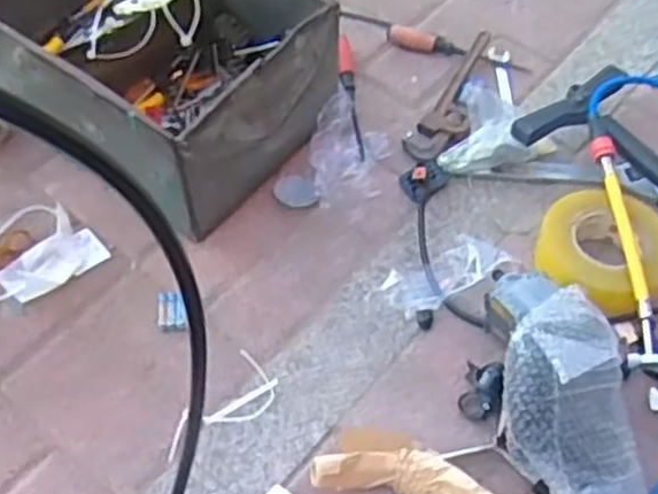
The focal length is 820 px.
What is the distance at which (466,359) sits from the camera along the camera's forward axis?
87.0 centimetres

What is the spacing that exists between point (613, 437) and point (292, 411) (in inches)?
12.59

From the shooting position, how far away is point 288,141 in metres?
0.947

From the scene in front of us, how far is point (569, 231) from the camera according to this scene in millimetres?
902

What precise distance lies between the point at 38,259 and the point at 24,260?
1.5cm

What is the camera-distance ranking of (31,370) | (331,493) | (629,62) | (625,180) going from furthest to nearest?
1. (629,62)
2. (625,180)
3. (31,370)
4. (331,493)

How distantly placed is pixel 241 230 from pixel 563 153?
0.418 meters

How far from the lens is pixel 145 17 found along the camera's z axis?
0.976 m

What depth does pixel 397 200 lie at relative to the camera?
98.8 centimetres

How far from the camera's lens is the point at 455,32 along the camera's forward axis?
1186mm

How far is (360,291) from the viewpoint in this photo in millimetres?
930

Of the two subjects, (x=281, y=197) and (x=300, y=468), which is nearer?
(x=300, y=468)

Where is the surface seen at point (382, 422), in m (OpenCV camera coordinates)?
(0.056, 0.182, 0.845)

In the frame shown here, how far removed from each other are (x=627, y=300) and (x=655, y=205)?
0.531 feet

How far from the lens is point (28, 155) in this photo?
1.039 metres

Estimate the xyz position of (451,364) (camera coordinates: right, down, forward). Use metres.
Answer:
(0.132, 0.126, 0.871)

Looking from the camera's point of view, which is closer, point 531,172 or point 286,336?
point 286,336

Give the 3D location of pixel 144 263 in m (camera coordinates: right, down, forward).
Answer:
(-0.210, 0.019, 0.948)

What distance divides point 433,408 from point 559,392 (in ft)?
0.554

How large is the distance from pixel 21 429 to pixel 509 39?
816 millimetres

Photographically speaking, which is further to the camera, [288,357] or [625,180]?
[625,180]

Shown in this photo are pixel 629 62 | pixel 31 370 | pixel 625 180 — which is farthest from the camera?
pixel 629 62

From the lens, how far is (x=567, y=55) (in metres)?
1.145
